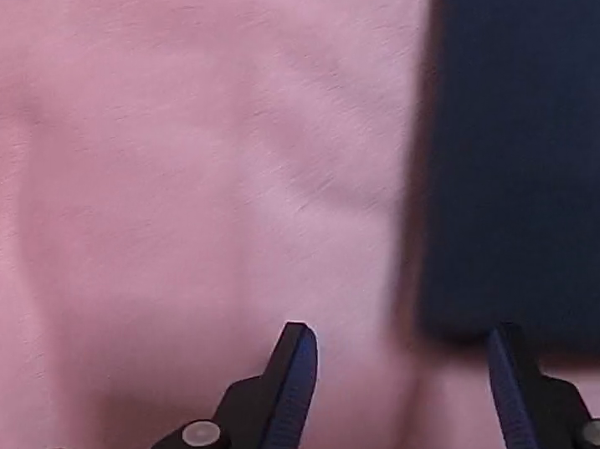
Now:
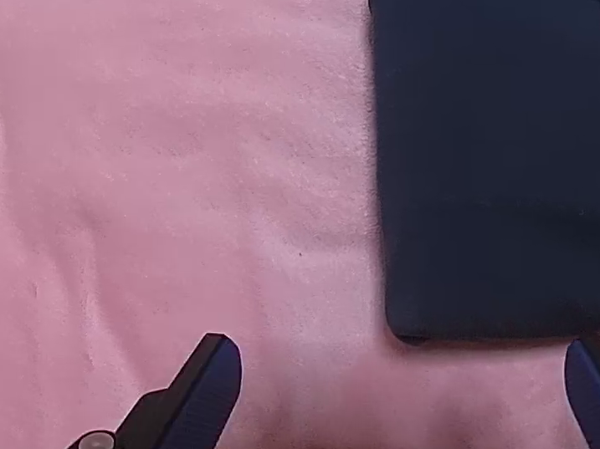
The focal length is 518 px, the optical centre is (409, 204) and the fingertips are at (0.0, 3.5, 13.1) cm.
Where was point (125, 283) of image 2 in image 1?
[61, 209]
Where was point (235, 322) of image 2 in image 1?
[207, 287]
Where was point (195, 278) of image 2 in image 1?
[158, 217]
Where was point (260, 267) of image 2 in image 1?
[249, 217]
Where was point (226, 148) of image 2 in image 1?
[233, 54]
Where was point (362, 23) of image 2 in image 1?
out of view
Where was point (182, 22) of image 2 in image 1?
out of view
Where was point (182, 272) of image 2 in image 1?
[141, 206]
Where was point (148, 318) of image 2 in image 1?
[82, 263]
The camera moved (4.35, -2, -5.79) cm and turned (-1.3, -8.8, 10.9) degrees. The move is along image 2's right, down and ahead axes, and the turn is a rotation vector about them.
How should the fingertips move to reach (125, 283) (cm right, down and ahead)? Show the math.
Same point in image 1: (61, 209)
Lens distortion: too large to triangulate
Depth by eye ≈ 22.4 cm
Right of the camera ≈ -13.9 cm
Down from the camera ≈ 3.9 cm
Offset = (right, down, depth) − fingertips = (-13.9, 3.9, 22.4) − (0.0, 3.5, 13.1) = (-13.9, 0.4, 9.3) cm
Between the fingers? no
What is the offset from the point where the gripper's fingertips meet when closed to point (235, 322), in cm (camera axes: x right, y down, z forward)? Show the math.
Same point in image 1: (207, 287)
Lens distortion: large, but it mostly cancels out here
Corrected for the turn = (207, 287) rotated by (1.3, 8.8, -10.9) degrees = (311, 299)
Disparity in x = 311 − 235 = 76 px
Pixels from centre = 311 − 409 = -98 px
Depth = (focal length × move right − pixels from centre × move ahead) / disparity = (518 × 4.35 − (-98) × (-5.79)) / 76 = (2253.3 − 567.42) / 76 = 1685.88 / 76 = 22.2 cm
Right of the camera ≈ -7.9 cm
Down from the camera ≈ 5.4 cm
Offset = (right, down, depth) − fingertips = (-7.9, 5.4, 22.2) − (0.0, 3.5, 13.1) = (-7.9, 1.9, 9.1) cm
Between the fingers? no
